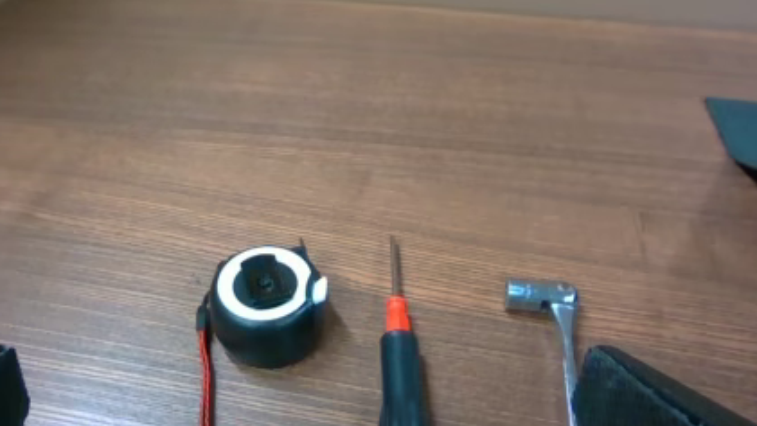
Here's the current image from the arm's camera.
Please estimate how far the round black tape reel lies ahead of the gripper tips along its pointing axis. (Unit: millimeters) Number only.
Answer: 150
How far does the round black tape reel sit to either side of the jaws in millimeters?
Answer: left by 16
